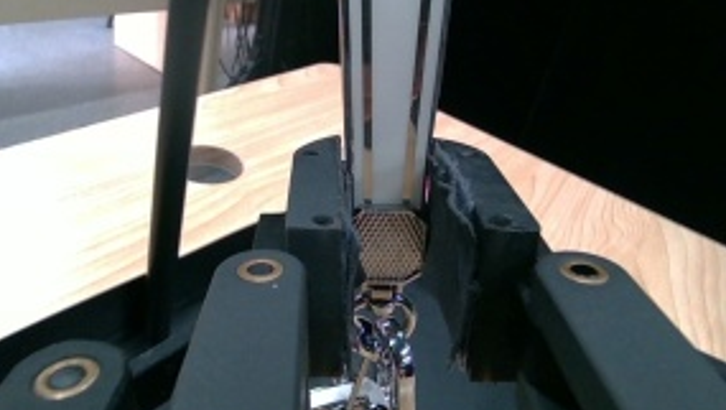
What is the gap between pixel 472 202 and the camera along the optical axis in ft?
0.282

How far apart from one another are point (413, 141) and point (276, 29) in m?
1.474

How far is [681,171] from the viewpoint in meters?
1.075

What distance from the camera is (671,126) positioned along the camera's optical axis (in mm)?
1060

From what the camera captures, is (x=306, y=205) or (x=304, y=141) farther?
(x=304, y=141)

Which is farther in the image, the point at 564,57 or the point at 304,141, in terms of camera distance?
the point at 564,57

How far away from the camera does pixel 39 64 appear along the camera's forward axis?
73.23 inches

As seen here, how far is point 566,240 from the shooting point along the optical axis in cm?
39.7

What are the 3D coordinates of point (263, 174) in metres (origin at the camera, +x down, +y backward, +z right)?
(-0.021, -0.378, -0.069)

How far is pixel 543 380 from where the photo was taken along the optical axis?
77 mm

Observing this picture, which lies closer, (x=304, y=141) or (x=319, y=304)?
(x=319, y=304)

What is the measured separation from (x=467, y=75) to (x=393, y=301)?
4.041ft

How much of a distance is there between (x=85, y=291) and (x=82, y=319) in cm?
5.1

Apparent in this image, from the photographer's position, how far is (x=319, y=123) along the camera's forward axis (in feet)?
1.516

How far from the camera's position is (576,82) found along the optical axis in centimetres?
113.9

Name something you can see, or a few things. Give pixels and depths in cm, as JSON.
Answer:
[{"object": "white strap", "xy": [396, 39], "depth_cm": 8.7}]

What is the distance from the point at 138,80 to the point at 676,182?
1690 millimetres

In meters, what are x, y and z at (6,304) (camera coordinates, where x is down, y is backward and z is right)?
(0.044, -0.239, -0.159)
